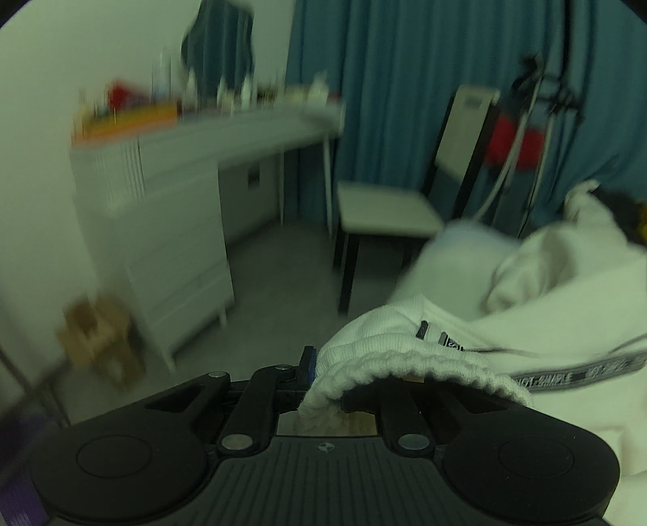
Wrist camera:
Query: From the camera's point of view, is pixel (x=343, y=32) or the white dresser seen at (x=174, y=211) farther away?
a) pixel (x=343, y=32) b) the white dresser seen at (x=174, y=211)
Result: a
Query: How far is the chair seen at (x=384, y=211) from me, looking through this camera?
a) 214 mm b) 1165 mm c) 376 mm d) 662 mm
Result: b
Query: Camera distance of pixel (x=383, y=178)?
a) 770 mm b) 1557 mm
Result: b
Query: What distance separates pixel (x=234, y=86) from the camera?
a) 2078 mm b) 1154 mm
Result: b
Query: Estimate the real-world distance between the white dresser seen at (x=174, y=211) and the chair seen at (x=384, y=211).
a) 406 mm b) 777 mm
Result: b
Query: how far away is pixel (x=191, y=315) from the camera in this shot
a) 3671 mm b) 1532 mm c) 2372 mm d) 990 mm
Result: d
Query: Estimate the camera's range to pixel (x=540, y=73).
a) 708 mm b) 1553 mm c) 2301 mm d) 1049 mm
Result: a
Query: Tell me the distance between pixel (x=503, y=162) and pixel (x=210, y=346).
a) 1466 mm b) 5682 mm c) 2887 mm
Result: a
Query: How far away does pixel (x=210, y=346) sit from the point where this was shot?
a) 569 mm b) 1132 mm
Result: b
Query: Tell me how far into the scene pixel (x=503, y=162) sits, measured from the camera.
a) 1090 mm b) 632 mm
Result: a
